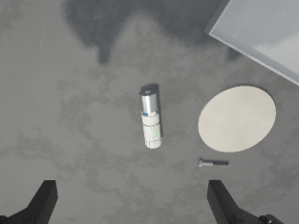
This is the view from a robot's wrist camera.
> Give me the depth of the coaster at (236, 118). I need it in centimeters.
29.7
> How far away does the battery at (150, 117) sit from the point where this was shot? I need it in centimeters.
27.1
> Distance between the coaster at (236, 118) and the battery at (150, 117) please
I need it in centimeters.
9.9
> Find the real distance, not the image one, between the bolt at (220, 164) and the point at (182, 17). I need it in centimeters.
18.0
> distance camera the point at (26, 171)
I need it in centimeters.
31.3
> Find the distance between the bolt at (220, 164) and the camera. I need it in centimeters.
32.4
